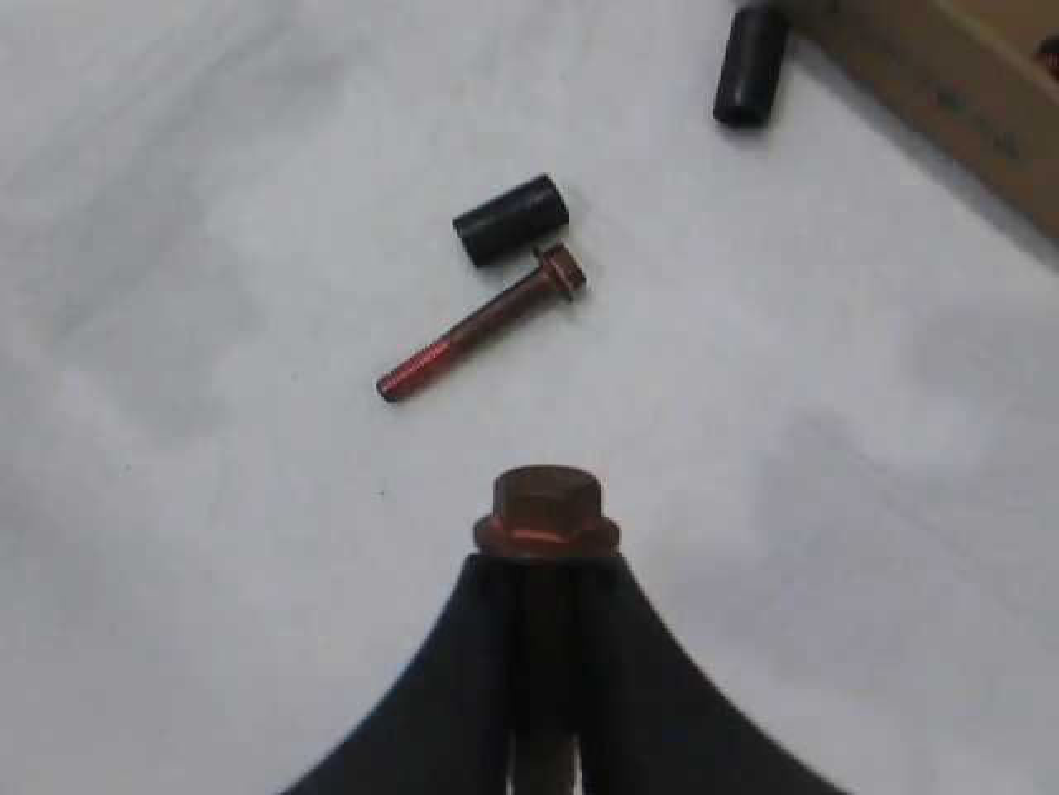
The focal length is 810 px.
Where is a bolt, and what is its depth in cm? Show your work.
Location: (556, 277)
Edges: (386, 374), (575, 262)
Apparent span = √((575 - 386)² + (374 - 262)²) = 220 px
True span ≈ 7.1 cm
Distance from the camera = focal length · true span / apparent span = 810 · 7.1 / 220 = 26.1 cm
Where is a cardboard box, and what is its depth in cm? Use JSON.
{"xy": [962, 67], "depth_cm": 22.0}
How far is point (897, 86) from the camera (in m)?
0.244
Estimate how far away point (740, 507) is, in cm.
25.4
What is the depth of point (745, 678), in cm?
24.7
